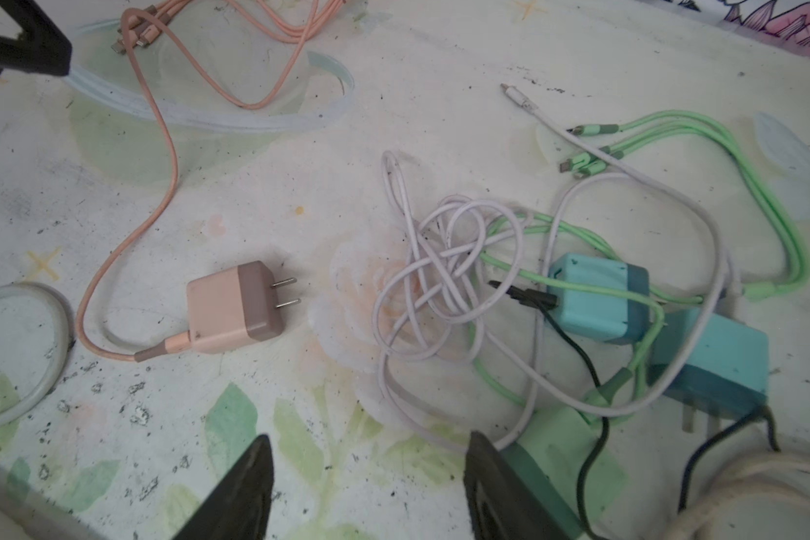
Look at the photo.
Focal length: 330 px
What's the sideways direction that gets the gripper in line with the charger block @ x=721, y=382?
Right.

In this photo, is the plug @ x=233, y=309 on the right or the left side of the gripper?
Left.

Direction check: does moving the teal adapter @ x=610, y=319 to the plug @ x=233, y=309 mean going left or right in the image?
Left.

